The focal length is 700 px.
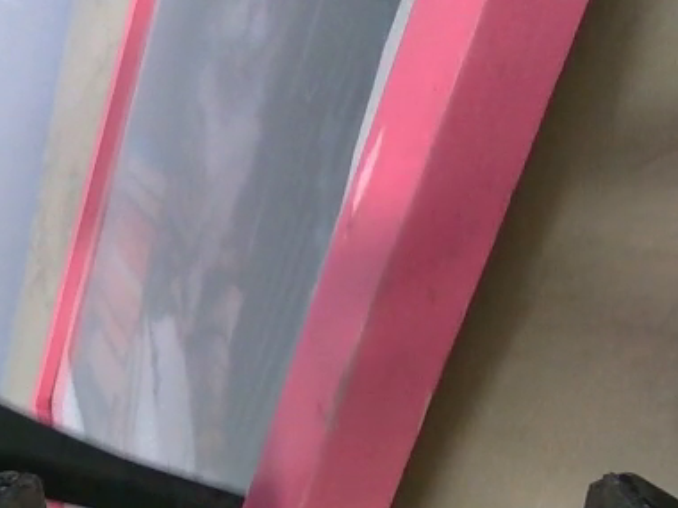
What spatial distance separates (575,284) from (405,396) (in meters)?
0.038

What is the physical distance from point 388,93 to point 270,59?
0.135 metres

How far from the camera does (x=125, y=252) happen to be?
1.208ft

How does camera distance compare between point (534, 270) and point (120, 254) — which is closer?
point (534, 270)

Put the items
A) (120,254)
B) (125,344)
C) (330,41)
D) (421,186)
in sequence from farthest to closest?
1. (120,254)
2. (125,344)
3. (330,41)
4. (421,186)

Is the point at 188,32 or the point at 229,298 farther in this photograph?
the point at 188,32

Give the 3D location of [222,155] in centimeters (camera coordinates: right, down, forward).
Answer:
(-4.6, -3.8, 27.3)

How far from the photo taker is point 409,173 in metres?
0.117

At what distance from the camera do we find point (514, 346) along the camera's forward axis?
0.140 meters

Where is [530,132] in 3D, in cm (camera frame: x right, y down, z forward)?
(3.2, -2.0, 11.8)

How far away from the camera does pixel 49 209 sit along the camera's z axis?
594 mm

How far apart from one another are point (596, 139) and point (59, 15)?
0.708m

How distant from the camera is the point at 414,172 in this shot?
0.379 feet

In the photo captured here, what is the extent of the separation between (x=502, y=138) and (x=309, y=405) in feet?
0.190

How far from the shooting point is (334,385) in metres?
0.122

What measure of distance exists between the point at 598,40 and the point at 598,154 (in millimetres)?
23

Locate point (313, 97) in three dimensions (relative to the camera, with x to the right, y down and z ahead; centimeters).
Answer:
(-0.8, -4.9, 21.8)

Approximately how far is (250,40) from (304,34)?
4.7cm

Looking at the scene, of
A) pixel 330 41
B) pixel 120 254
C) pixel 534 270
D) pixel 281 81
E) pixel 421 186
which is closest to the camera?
pixel 421 186

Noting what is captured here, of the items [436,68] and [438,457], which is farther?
[438,457]

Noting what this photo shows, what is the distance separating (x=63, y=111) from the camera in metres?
0.615

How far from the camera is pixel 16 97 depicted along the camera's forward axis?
693 millimetres

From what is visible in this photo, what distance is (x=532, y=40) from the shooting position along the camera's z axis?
0.375 ft
